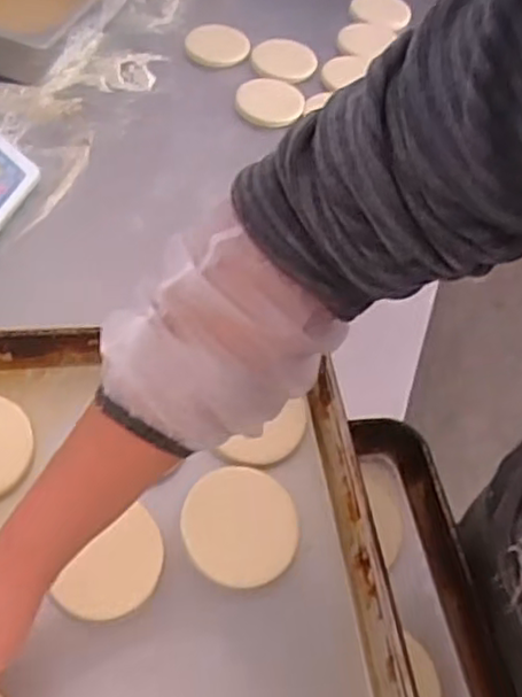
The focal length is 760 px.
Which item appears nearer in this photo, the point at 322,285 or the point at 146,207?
the point at 322,285

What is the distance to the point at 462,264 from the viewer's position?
14.31 inches

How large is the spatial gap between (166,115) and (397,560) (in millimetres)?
651

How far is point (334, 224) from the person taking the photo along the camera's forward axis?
372 millimetres

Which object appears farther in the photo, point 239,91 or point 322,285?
point 239,91

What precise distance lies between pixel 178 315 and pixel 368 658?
13.67 inches

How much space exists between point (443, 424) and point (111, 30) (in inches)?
49.09

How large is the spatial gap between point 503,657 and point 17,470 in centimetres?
40.8

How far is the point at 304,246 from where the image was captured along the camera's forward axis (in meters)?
0.401

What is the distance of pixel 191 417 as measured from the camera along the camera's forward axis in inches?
17.28

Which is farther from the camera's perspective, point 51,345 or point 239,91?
point 239,91

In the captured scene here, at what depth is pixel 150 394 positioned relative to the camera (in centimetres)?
43.0

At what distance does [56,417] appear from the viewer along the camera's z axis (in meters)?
0.683

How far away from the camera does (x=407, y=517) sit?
2.341 feet

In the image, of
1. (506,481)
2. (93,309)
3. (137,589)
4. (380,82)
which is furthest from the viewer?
(93,309)

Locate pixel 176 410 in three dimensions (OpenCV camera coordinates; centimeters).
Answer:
(-4.8, 3.4, 43.5)

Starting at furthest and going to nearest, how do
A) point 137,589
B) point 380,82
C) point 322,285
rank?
1. point 137,589
2. point 322,285
3. point 380,82

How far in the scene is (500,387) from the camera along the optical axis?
1919 millimetres

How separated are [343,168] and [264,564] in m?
0.366

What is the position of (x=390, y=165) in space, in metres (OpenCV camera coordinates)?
(0.058, -0.083, 0.343)

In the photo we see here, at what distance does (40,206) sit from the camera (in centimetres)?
89.1

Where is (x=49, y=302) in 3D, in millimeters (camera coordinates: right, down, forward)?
(-240, -52, 847)

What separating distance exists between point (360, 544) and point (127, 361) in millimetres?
289
